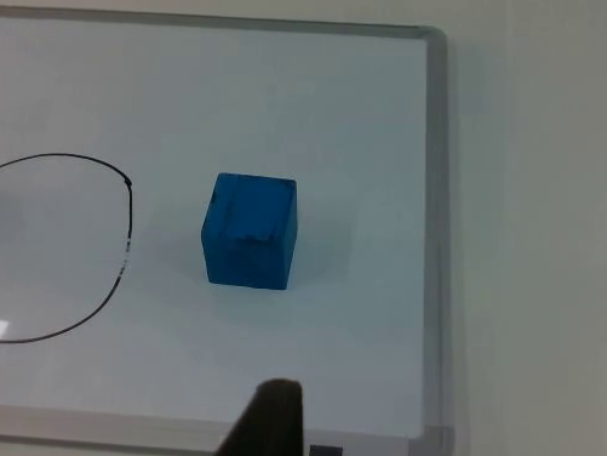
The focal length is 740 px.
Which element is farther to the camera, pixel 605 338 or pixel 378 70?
pixel 378 70

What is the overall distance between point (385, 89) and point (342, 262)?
0.586ft

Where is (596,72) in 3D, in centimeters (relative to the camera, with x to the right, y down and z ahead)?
(24.0, -12.8, 60.0)

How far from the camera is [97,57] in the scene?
0.62m

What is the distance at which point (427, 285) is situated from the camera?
0.46 m

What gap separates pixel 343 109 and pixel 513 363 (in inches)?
9.48

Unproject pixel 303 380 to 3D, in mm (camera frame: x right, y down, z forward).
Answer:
(0, 86, 419)

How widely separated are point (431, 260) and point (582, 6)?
1.101 ft

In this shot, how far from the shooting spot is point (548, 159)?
53.5 centimetres

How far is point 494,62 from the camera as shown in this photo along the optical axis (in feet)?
2.01

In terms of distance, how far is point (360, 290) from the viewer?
0.46m

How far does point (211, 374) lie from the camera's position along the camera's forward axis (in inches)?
16.67

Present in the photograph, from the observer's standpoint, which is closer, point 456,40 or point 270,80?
point 270,80

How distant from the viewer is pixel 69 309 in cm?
45.6

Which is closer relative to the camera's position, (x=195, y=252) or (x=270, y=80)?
(x=195, y=252)

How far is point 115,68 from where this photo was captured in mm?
611

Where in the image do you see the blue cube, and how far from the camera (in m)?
(252, 231), 0.427 m

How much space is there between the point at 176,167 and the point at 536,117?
0.905 ft
